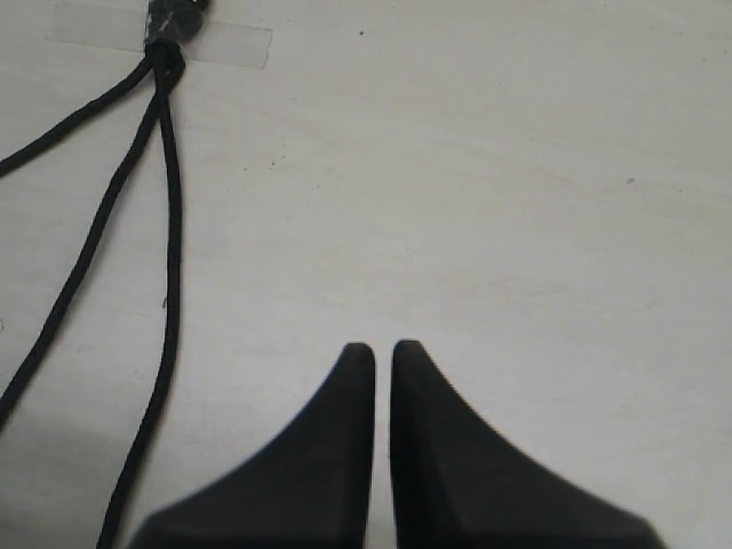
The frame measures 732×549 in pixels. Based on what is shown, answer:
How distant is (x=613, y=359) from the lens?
11.08 inches

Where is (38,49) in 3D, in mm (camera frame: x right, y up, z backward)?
(-206, 127, -359)

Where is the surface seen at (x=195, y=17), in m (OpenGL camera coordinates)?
(-0.106, 0.146, -0.355)

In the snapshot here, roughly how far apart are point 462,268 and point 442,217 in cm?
3.1

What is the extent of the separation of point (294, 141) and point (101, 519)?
0.215 metres

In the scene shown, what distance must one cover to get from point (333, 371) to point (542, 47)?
0.317m

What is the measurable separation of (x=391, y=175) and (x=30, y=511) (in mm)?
242

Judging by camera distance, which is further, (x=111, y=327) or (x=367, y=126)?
(x=367, y=126)

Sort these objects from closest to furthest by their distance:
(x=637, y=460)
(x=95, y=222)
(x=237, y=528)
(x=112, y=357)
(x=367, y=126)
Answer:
(x=237, y=528)
(x=637, y=460)
(x=112, y=357)
(x=95, y=222)
(x=367, y=126)

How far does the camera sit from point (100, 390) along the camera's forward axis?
0.916ft

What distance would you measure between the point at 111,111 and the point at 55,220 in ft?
0.243

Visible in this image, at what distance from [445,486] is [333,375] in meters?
0.037

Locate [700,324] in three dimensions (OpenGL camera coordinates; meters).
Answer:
(0.170, -0.037, -0.288)

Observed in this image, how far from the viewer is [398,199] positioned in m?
0.316

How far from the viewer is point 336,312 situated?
0.960ft

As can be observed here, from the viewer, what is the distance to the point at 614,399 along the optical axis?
0.274m

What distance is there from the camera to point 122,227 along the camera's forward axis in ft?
1.025

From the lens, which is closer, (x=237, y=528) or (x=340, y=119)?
(x=237, y=528)

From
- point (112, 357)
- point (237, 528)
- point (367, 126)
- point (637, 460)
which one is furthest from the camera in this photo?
point (367, 126)

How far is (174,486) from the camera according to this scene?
262mm

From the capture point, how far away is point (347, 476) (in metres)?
0.066

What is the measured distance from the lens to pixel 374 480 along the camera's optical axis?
0.264m
